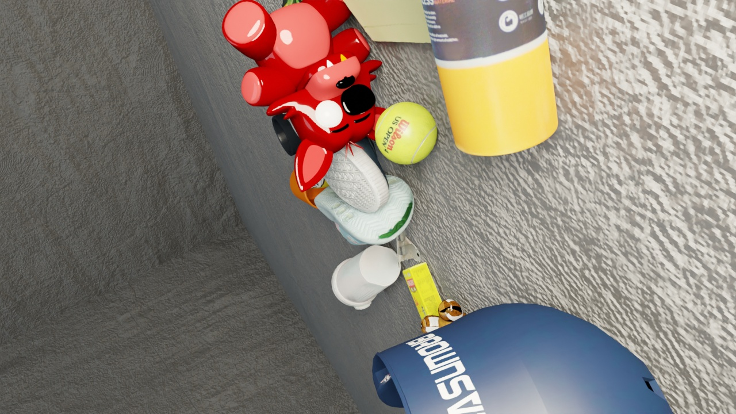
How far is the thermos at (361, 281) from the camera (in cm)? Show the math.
Edge pixels: (338, 300), (392, 249)
Physical span across the view ≈ 13.6 cm
Span in the image = √((392 - 338)² + (300 - 249)²) = 74 px
Focal length ≈ 530 px
Distance = focal length × physical span / span in the image = 530 × 13.6 / 74 = 97.4 cm
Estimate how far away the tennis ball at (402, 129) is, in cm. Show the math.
Edge pixels: (374, 133), (437, 133)
Physical span across the view ≈ 6.6 cm
Span in the image = 437 - 374 = 63 px
Distance = focal length × physical span / span in the image = 530 × 6.6 / 63 = 55.5 cm
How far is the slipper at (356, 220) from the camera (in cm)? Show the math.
Edge pixels: (314, 201), (414, 201)
Physical span across the view ≈ 14.4 cm
Span in the image = 414 - 314 = 100 px
Distance = focal length × physical span / span in the image = 530 × 14.4 / 100 = 76.3 cm
